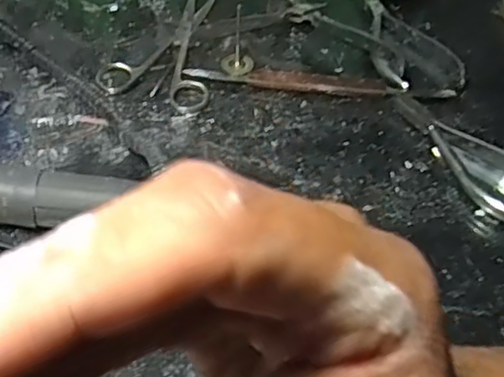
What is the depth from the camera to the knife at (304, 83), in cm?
39.7
